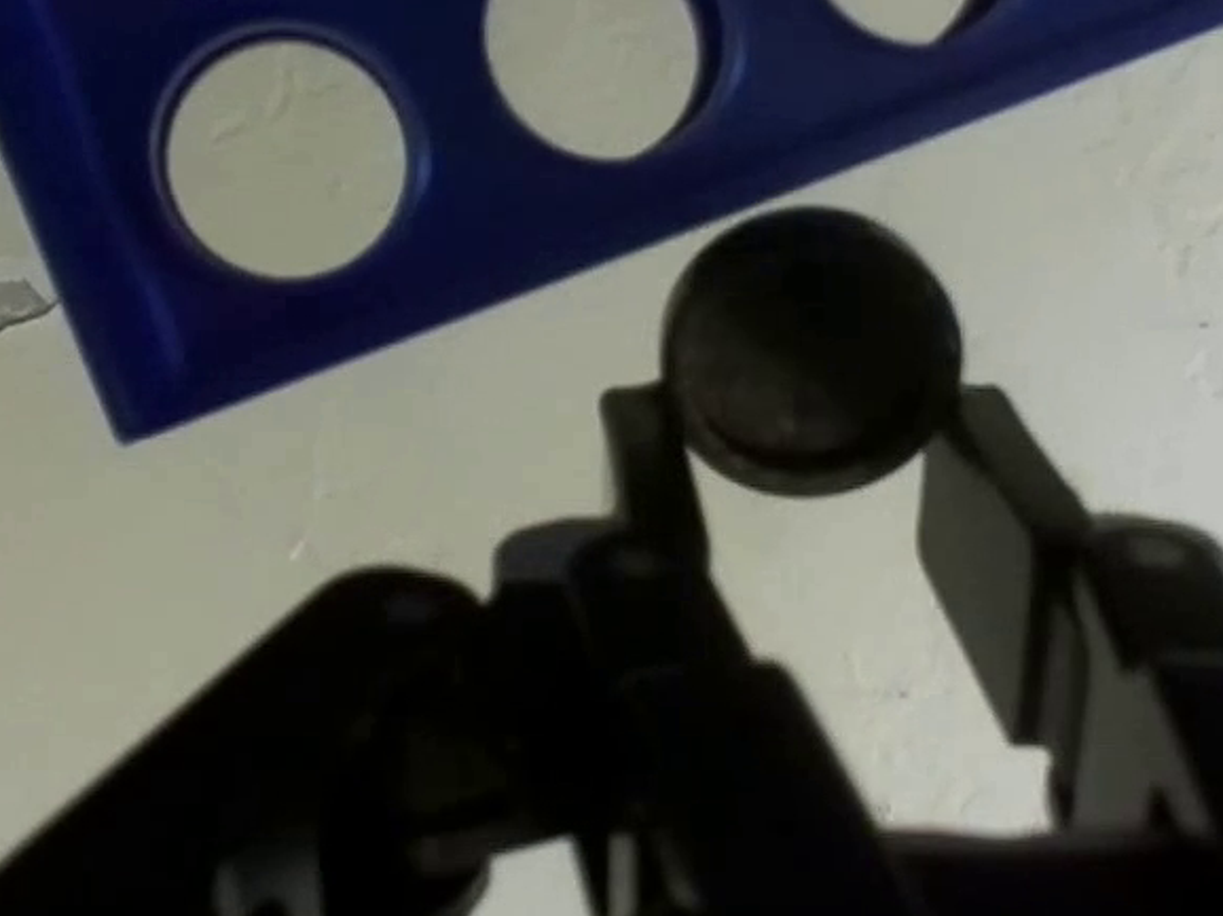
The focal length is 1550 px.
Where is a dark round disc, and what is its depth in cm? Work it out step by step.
Position in the image: (809, 318)
Edge pixels: (765, 216), (856, 487)
Size in the image = sqrt((856 - 765)^2 + (487 - 216)^2) = 286 px
Physical size: about 3.1 cm
Distance = focal length * physical size / size in the image = 1550 * 3.1 / 286 = 16.8 cm
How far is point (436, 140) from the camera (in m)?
0.159
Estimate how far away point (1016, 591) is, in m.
0.138
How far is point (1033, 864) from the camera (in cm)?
9.5
